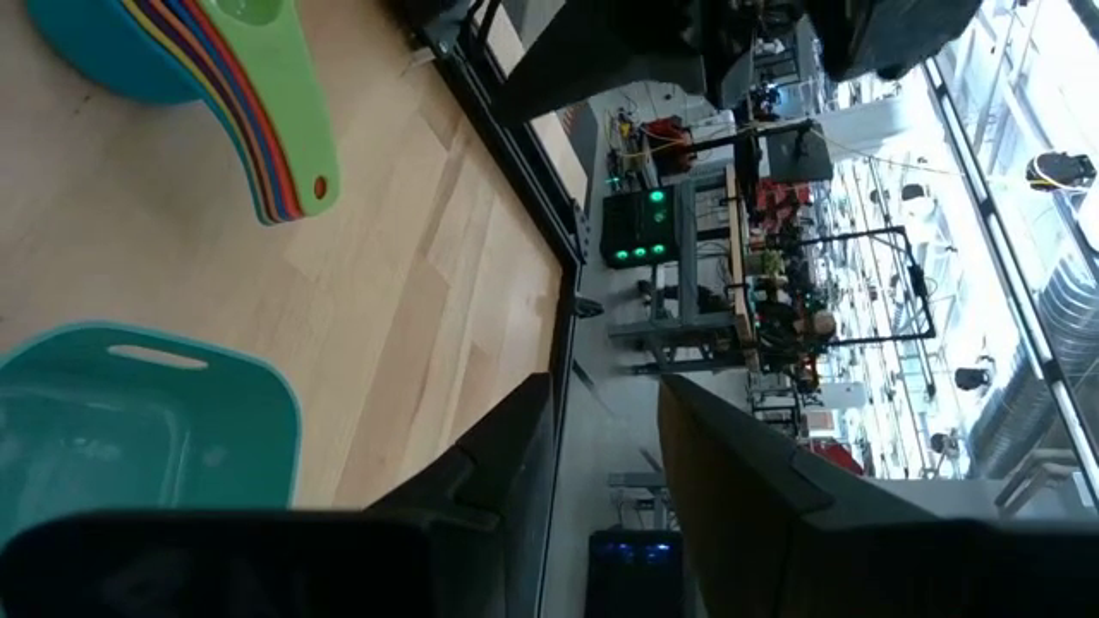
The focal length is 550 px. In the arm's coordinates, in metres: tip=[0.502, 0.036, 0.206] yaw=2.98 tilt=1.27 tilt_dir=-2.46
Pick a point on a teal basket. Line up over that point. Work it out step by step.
Teal basket: at (150, 418)
Going straight down, the gripper lands at: (17, 467)
Error right in the image: about 0.037 m
Error up in the image: about 0.024 m
Image right, in the arm's axes = (cos(yaw), sin(yaw)) = (cos(2.98), sin(2.98)) = (-0.987, 0.161)
Image up, in the arm's axes = (-sin(yaw), cos(yaw)) = (-0.161, -0.987)
Move = error right * image right + error up * image up = 0.037 * (-0.987, 0.161) + 0.024 * (-0.161, -0.987) = (-0.040, -0.018) m
New position = tip + move = (0.502, 0.036) + (-0.040, -0.018) = (0.462, 0.018) m
Distance to move = sqrt((-0.040)^2 + (-0.018)^2) = 0.044 m
Lined up already (within 0.02 m)? 0.044 >= 0.02, so no
